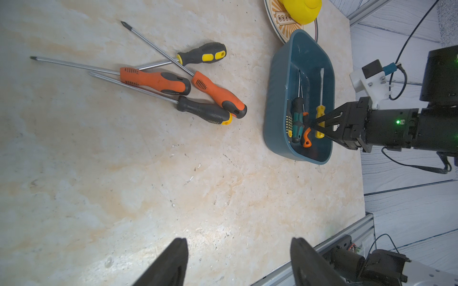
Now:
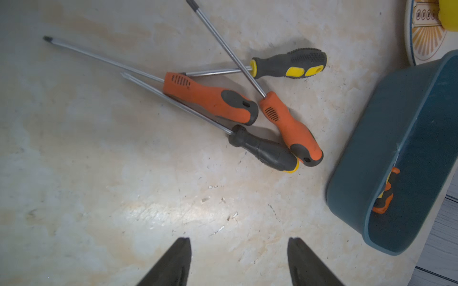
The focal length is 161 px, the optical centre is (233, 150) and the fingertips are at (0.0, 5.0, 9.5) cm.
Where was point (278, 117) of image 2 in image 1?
[206, 86]
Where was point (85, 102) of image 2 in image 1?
[65, 95]
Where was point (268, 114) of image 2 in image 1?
[198, 85]
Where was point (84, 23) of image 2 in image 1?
[56, 46]
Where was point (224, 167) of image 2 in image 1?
[179, 130]
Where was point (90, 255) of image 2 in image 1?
[87, 213]
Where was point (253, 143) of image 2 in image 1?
[193, 105]
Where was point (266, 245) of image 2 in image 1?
[232, 188]
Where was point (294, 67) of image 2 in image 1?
[206, 54]
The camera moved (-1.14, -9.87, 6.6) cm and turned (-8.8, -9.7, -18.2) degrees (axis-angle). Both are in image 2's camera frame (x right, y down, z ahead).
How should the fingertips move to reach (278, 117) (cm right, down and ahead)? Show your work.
In image 1: (206, 86)
Lens distortion: small
With the camera's turn undone = (206, 86) rotated by (8.8, 9.7, 18.2) degrees = (259, 55)
Parallax in y = 55 - 117 = -62 px
Pixels from centre = 55 - 150 = -95 px
Depth = (focal length * move down - pixels from centre * move ahead) / parallax = (161 * (-9.87) - (-95) * 6.6) / (-62) = (-1589.07 - (-627)) / (-62) = -962.07 / (-62) = 15.5 cm
Right of the camera ≈ 4.4 cm
Down from the camera ≈ -2.9 cm
Offset = (right, down, depth) - fingertips = (4.4, -2.9, 15.5) - (0.0, 5.0, 9.5) = (4.4, -7.9, 6.0) cm
Between the fingers? no
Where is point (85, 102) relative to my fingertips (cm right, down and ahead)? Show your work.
In image 1: (65, 95)
Lens distortion: small
With the camera's turn undone = (65, 95) rotated by (8.8, 9.7, 18.2) degrees = (129, 32)
Parallax in y = 32 - 102 = -70 px
Pixels from centre = 32 - 150 = -118 px
Depth = (focal length * move down - pixels from centre * move ahead) / parallax = (161 * (-9.87) - (-118) * 6.6) / (-70) = (-1589.07 - (-778.8)) / (-70) = -810.27 / (-70) = 11.6 cm
Right of the camera ≈ -10.7 cm
Down from the camera ≈ -3.3 cm
Offset = (right, down, depth) - fingertips = (-10.7, -3.3, 11.6) - (0.0, 5.0, 9.5) = (-10.7, -8.3, 2.1) cm
Between the fingers? no
